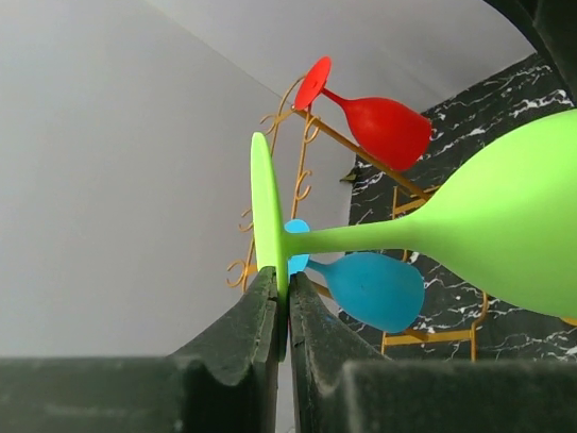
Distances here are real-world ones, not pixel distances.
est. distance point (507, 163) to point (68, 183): 62 cm.
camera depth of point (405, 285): 50 cm.
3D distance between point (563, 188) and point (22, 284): 61 cm.
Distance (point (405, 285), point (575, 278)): 37 cm.
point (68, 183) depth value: 64 cm.
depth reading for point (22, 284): 57 cm.
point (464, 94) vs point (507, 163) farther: Point (464, 94).
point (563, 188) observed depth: 14 cm.
